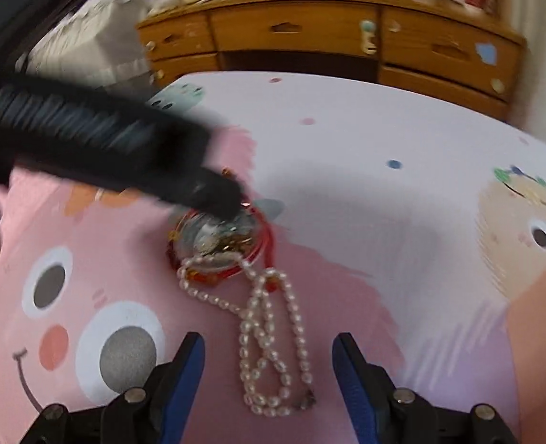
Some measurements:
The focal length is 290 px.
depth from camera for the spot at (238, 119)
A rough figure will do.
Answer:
28 centimeters.
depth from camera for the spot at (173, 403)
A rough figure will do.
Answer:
7 centimeters.
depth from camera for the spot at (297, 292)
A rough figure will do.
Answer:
15 centimeters.
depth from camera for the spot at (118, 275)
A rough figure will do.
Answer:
18 centimeters.
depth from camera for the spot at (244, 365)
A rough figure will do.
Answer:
13 centimeters.
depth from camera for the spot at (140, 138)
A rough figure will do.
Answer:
6 centimeters.
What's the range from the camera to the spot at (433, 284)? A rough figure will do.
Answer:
14 centimeters.
